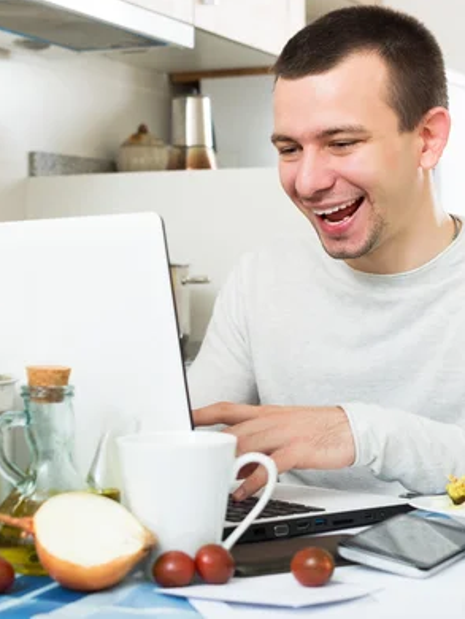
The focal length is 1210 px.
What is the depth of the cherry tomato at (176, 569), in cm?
93.9
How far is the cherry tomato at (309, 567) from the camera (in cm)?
92.4
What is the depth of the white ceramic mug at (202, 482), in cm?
97.6
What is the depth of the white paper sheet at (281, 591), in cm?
91.6
